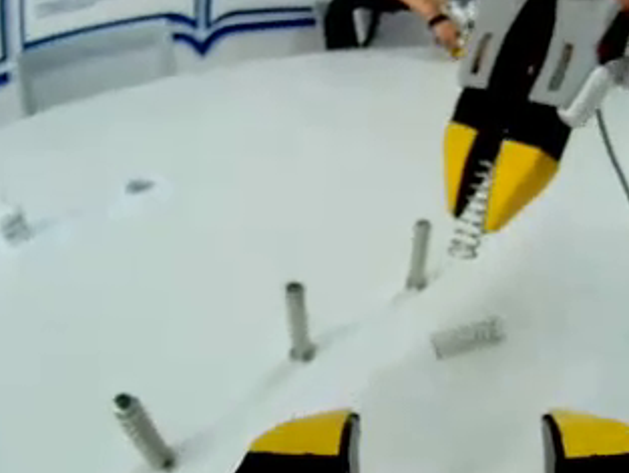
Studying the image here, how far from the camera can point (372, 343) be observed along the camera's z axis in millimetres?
286

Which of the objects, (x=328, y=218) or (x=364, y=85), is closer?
(x=328, y=218)

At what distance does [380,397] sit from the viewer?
24.8cm

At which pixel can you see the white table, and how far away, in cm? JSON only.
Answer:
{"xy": [195, 186], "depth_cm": 49.1}

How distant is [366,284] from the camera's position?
13.31 inches

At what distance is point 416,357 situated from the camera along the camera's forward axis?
0.27 m

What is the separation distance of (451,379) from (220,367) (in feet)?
0.50

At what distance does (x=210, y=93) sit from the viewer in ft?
2.80

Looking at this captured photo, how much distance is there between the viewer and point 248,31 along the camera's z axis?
2.27 m

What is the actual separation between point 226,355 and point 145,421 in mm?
96

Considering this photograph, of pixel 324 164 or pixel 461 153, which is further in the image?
pixel 324 164

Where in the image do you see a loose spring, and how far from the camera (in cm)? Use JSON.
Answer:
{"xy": [469, 335], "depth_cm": 27.1}

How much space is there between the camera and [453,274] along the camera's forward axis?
0.35m

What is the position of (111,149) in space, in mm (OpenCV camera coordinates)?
(-321, -122, 596)

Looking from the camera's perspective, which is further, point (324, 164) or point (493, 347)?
point (324, 164)

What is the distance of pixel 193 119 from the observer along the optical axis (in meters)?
0.70

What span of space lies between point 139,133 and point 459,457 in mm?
643

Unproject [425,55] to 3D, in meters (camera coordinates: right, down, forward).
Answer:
(0.357, -0.630, 1.350)

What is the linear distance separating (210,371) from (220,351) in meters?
0.02
